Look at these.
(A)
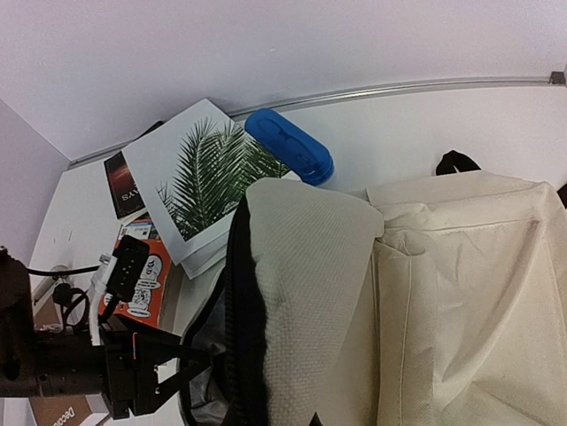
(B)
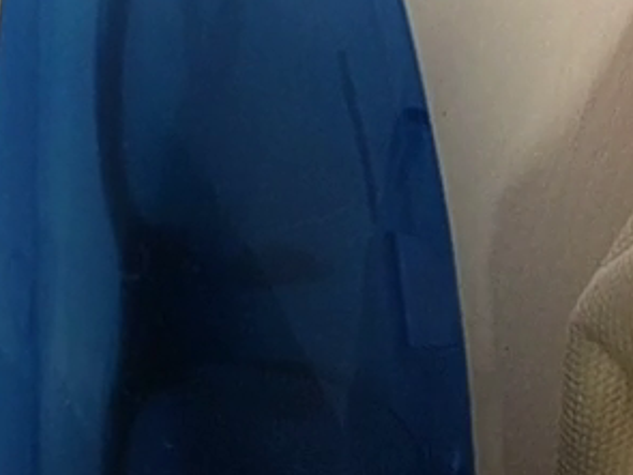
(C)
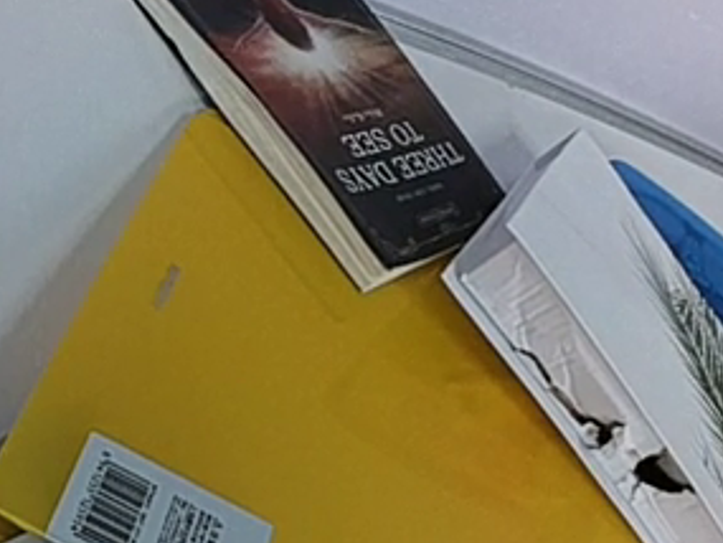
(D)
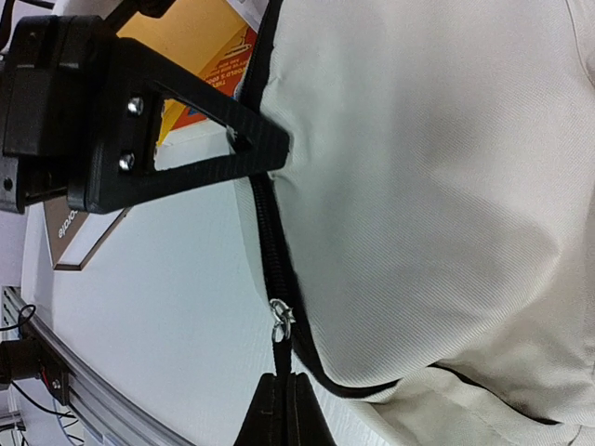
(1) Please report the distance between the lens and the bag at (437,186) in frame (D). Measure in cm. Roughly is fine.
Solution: 13 centimeters
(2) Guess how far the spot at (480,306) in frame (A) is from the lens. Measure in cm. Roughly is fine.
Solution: 24 centimeters
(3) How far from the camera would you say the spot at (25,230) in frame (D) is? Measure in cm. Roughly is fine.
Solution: 47 centimeters
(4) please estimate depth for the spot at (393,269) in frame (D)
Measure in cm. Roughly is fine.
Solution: 14 centimeters
